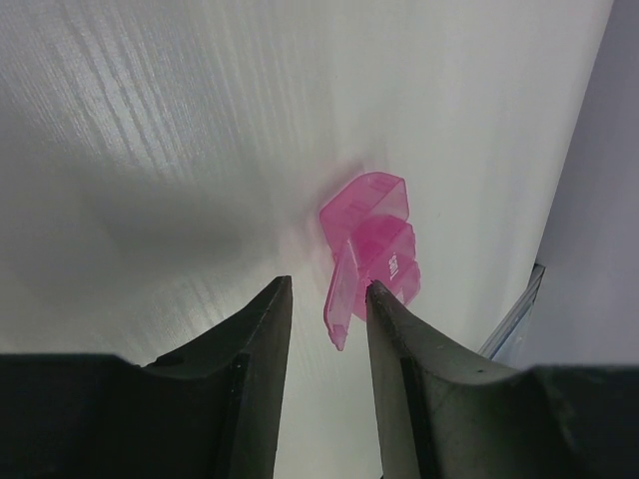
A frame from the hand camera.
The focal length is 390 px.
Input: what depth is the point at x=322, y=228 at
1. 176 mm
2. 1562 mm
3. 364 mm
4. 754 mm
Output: 1.
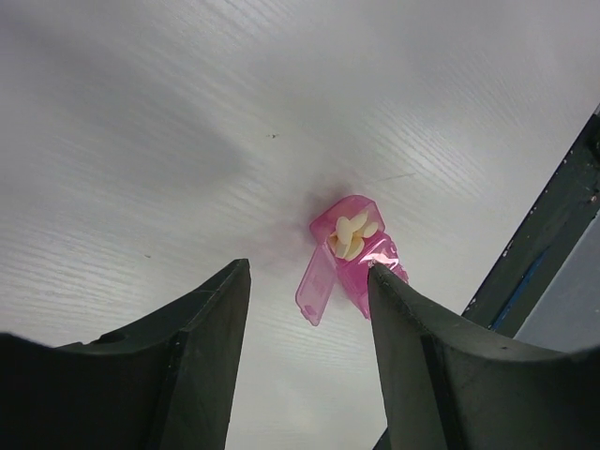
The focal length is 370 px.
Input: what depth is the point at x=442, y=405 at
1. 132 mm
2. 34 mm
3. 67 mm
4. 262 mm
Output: 3.
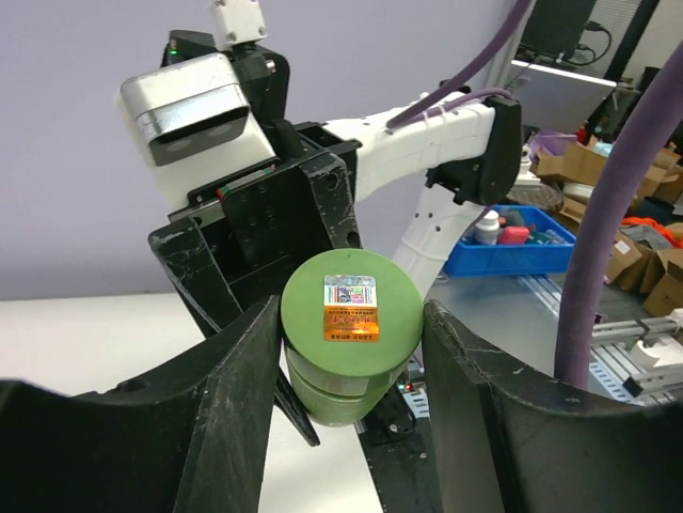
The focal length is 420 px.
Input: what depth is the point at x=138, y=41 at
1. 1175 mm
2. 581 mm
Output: 2.
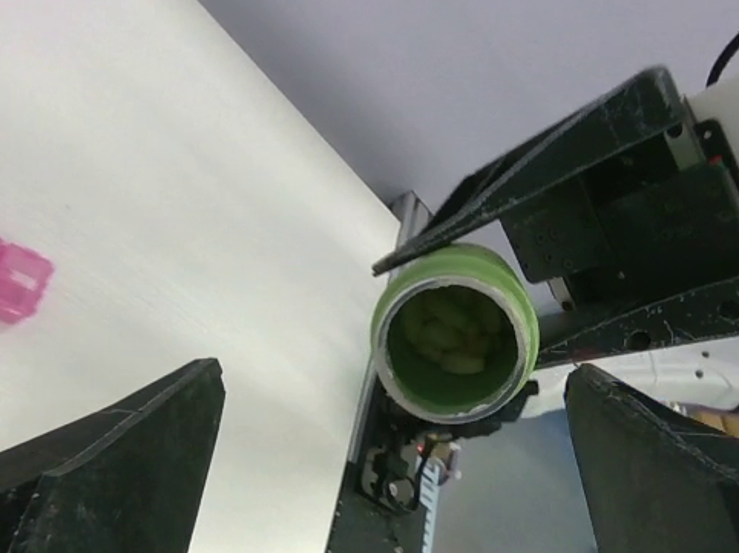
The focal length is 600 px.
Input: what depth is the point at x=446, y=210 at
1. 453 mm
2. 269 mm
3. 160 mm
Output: 2.
